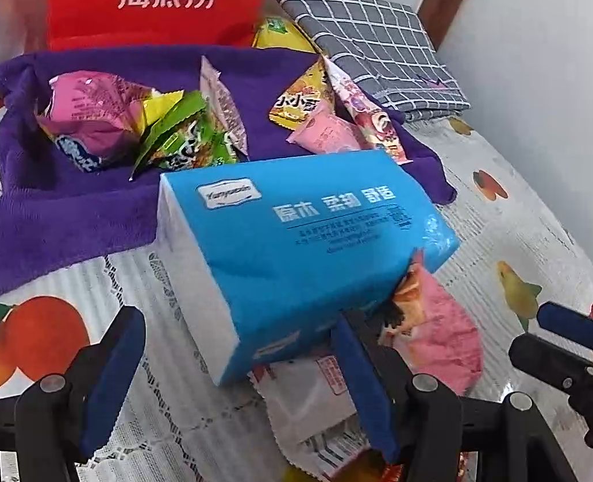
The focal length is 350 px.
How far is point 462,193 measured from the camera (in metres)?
0.361

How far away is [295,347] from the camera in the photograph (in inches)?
6.09

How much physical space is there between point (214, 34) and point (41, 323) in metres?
0.319

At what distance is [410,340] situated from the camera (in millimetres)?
171

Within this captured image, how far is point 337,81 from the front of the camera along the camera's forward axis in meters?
0.284

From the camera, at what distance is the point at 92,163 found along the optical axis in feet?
0.625

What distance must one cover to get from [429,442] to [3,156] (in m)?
0.229

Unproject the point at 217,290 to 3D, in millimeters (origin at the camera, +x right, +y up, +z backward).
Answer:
(-28, -18, -126)

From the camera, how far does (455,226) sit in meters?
0.315

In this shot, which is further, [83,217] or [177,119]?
[177,119]

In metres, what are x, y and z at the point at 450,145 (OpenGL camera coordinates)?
(0.218, 0.126, -0.444)

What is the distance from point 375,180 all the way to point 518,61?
601 millimetres

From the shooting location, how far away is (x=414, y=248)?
17.6 cm

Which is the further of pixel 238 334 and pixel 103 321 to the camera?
pixel 103 321

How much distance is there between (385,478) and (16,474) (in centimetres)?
17.1

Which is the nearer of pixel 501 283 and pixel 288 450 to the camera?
pixel 288 450

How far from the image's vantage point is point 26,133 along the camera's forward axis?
0.166m

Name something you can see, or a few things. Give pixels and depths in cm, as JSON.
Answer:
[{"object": "blue tissue pack", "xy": [290, 237], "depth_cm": 14.8}, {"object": "purple towel", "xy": [54, 220], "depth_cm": 14.0}]
